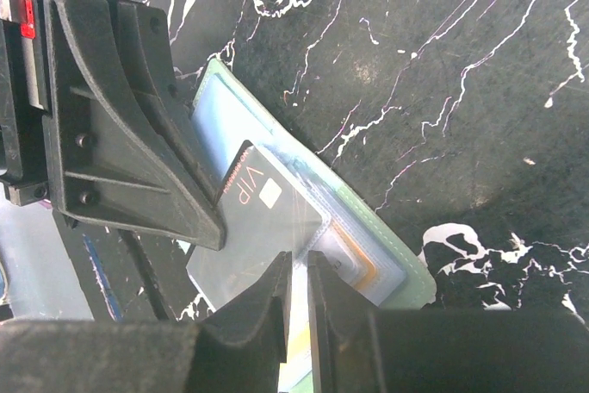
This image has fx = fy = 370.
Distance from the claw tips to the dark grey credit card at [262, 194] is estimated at 0.036 m.
